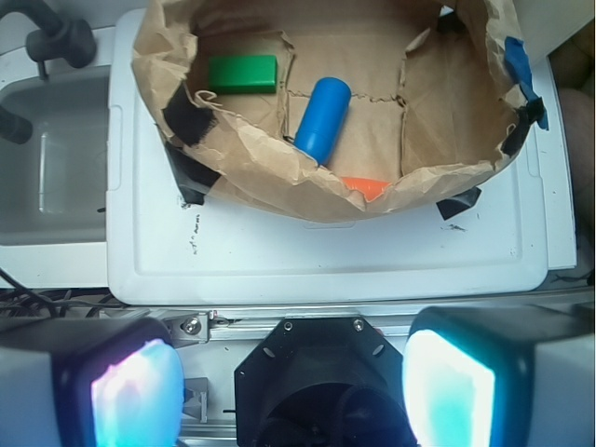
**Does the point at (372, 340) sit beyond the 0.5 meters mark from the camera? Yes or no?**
No.

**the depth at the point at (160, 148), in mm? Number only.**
288

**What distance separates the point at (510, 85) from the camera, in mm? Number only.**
176

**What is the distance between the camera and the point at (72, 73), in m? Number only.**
0.314

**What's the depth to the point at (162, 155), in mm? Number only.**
288

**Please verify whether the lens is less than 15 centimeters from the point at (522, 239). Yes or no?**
No.

